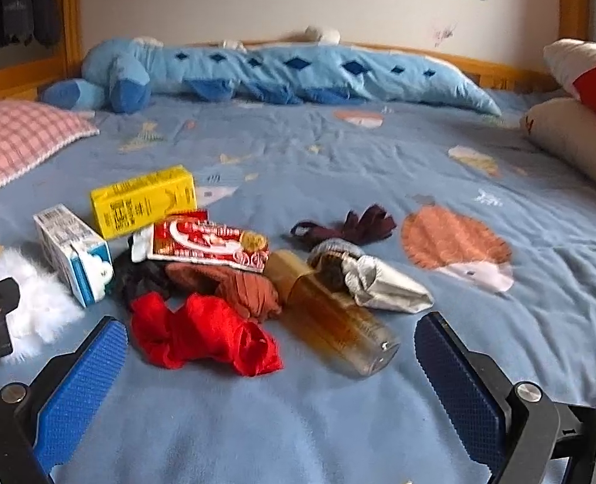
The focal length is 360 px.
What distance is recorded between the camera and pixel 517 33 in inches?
42.02

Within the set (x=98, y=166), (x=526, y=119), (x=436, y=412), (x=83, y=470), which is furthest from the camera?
(x=526, y=119)

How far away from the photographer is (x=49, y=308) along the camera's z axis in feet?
0.724

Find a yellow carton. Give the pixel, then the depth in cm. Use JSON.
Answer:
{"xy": [144, 200], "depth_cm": 37.2}

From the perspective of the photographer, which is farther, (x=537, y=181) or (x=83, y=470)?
(x=537, y=181)

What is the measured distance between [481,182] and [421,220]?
225 mm

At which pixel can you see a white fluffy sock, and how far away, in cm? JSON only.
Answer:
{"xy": [40, 298], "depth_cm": 22.4}

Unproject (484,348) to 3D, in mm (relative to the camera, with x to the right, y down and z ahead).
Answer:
(146, 84, 245)

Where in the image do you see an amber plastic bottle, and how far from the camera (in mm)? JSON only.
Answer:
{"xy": [330, 316], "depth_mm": 248}

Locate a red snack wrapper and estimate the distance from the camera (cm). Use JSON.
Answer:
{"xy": [207, 240], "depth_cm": 31.6}

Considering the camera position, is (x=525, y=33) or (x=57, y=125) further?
(x=525, y=33)

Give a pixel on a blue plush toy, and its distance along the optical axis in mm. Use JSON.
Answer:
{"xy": [271, 74], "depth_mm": 996}

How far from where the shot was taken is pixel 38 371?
206 mm

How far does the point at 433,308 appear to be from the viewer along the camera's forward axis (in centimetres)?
28.7

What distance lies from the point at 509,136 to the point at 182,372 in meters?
0.977

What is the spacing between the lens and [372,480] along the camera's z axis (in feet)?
0.562

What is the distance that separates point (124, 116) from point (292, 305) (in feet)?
2.803

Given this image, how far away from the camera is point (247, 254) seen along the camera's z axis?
327mm

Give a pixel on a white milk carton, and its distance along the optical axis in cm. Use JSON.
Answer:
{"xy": [73, 253], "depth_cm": 24.7}

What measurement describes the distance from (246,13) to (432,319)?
1.262 metres

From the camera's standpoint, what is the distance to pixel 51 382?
69 mm

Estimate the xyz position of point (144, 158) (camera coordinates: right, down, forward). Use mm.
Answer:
(-287, -156, 620)

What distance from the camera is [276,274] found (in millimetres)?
282
